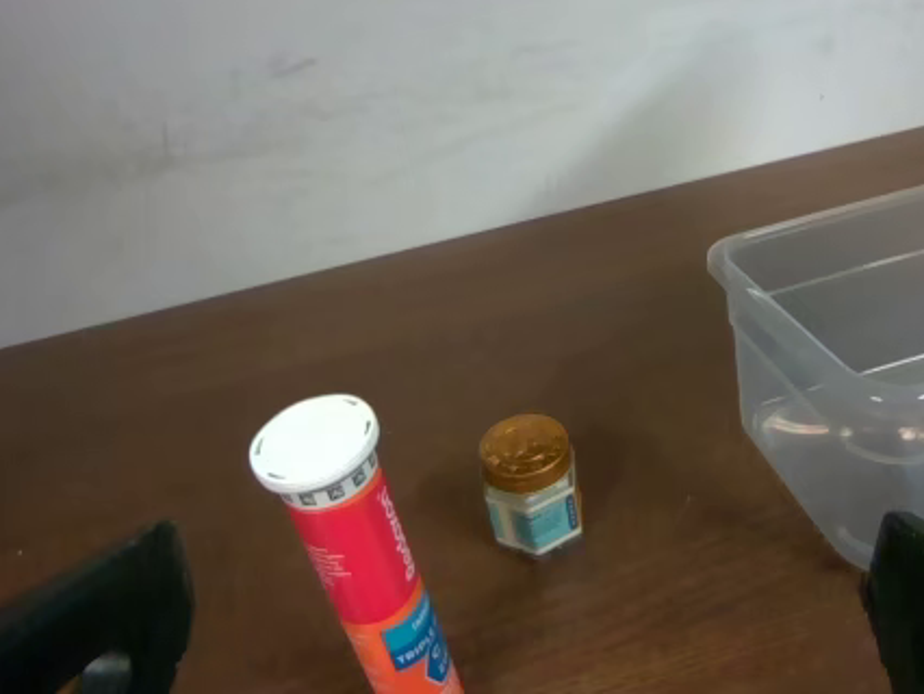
Operator: To grab the white cap, do I steer left or right?
Robot: left
Operator: Would the tool's pointing direction hit within 0.04 m of the small amber jar? Return a boolean.
Robot: false
Operator: After a 0.034 m push forward along its pointing axis, is the end effector still shy of the white cap? Return a boolean.
Robot: true
Operator: Give the along-axis distance from the fingertip plane to the small amber jar.
Robot: 0.167 m
